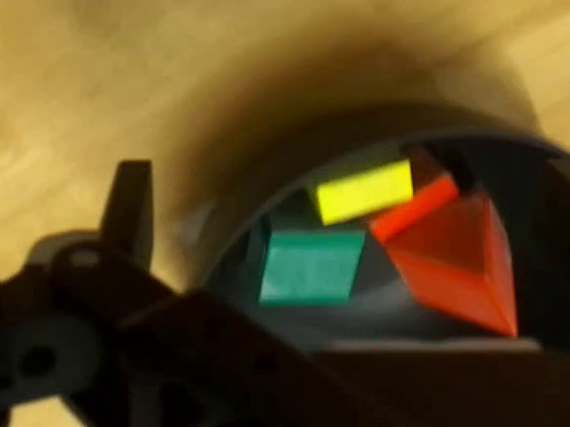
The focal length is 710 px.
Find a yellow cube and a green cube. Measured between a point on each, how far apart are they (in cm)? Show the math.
Yellow cube: at (364, 193), depth ≈ 26.9 cm
Green cube: at (310, 266), depth ≈ 28.7 cm
Difference in the image plane ≈ 3.6 cm
Depth difference = 28.7 − 26.9 = 1.8 cm
Straight-line distance = √(difference in the image plane² + depth difference²) = √(3.6² + 1.8²) = 4.0 cm
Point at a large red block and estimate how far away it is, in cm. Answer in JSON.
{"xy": [459, 263], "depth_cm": 26.8}
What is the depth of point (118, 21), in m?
0.252
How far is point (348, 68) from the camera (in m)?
0.279
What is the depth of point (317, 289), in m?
0.294
